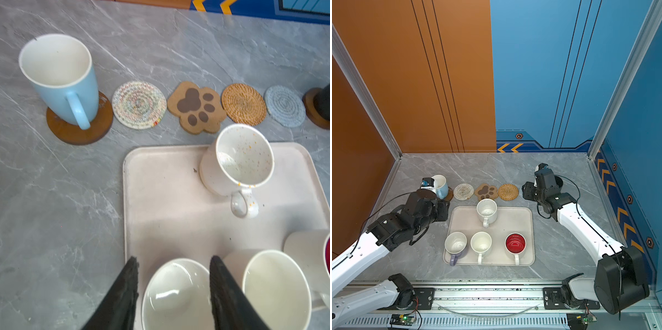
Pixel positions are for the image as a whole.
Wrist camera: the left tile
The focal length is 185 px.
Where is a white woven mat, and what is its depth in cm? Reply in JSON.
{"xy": [139, 104], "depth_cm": 36.4}
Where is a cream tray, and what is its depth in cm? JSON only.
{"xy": [166, 200], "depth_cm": 31.3}
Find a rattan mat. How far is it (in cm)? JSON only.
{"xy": [244, 104], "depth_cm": 41.6}
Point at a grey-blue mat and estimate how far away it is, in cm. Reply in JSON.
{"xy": [284, 105], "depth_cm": 43.5}
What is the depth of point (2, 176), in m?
0.28
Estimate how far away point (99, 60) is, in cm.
39.0
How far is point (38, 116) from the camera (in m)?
0.33
